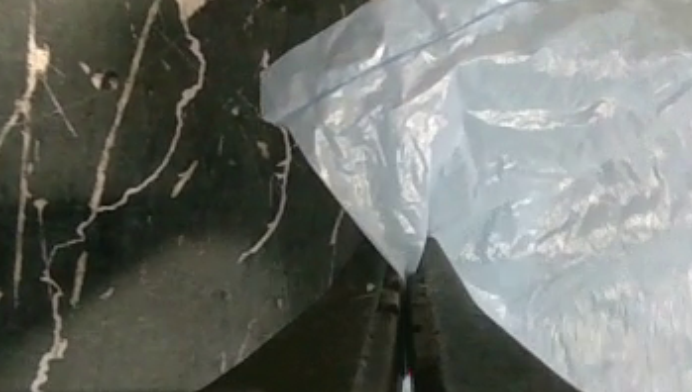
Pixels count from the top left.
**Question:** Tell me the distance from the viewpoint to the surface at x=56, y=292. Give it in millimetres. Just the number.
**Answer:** 148

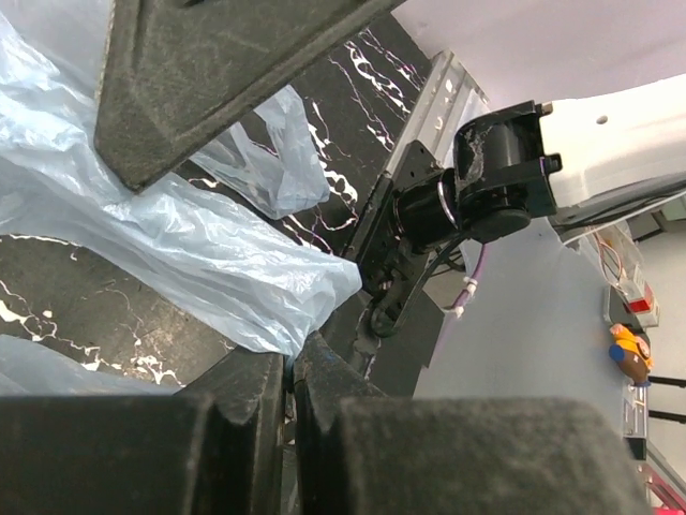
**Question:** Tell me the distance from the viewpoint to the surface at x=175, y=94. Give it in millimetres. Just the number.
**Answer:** 85

